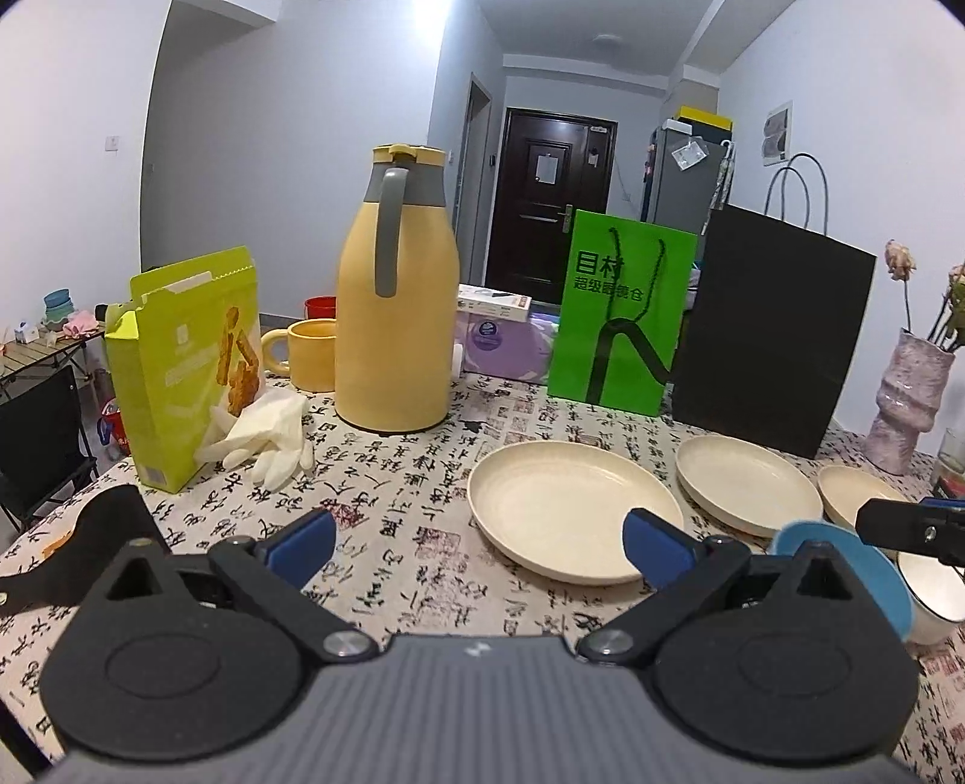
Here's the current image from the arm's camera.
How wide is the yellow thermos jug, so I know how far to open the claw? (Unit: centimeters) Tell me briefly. Maybe 13.6 centimetres.
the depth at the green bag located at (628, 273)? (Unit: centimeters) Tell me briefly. It's 59.3 centimetres away.
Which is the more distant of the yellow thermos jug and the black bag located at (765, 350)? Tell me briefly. The black bag.
